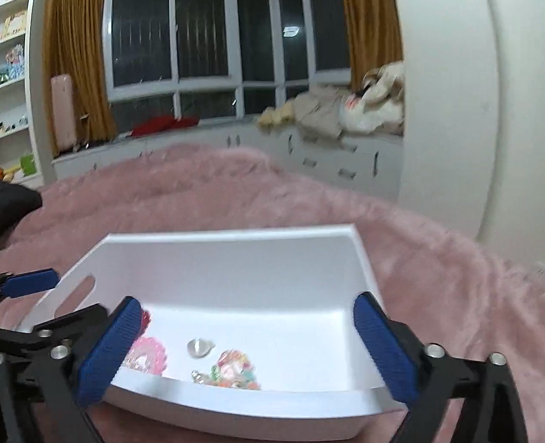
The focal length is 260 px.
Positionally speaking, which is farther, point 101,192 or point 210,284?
point 101,192

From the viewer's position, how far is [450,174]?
2.520ft

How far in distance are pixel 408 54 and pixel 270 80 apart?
224.9 centimetres

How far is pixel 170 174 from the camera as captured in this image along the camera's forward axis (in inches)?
26.16

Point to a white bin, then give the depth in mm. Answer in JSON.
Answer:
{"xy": [231, 261], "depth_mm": 261}

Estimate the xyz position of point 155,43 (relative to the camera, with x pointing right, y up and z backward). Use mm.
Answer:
(-1047, 1671, -1838)

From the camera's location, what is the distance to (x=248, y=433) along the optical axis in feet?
0.448

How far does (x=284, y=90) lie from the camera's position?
2726mm

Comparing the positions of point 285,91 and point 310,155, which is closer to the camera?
point 310,155

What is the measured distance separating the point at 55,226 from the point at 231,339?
0.516 meters

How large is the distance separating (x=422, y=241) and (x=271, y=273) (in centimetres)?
26.7

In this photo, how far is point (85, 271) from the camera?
9.17 inches

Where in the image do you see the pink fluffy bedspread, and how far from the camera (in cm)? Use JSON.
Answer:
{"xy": [461, 278], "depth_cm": 27.9}

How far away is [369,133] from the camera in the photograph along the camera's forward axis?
1.356m

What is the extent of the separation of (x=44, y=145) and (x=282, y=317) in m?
1.761

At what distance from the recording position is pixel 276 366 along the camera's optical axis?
0.221m

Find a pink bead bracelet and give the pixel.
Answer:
[146, 355]

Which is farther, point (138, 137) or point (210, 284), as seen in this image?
point (138, 137)

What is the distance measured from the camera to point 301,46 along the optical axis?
88.87 inches

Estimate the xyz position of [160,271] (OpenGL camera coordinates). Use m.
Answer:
(-0.126, -0.058, -0.275)
